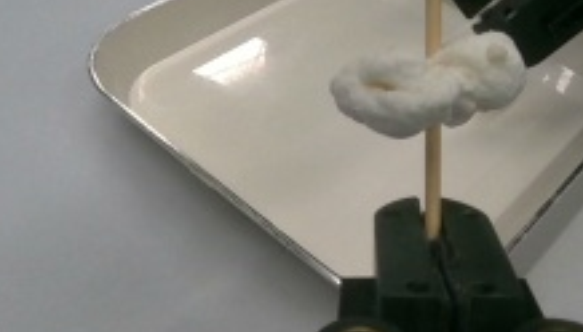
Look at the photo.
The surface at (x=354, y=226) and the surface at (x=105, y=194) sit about 3 in from each other.
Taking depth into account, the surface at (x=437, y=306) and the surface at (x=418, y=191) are 4 in apart.
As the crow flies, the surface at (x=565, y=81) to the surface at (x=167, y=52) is 6 in.
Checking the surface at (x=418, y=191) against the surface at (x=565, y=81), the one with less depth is the surface at (x=418, y=191).
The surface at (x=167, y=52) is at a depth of 9 in.
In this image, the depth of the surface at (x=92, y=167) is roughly 7 in.
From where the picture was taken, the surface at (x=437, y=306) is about 3 in away.
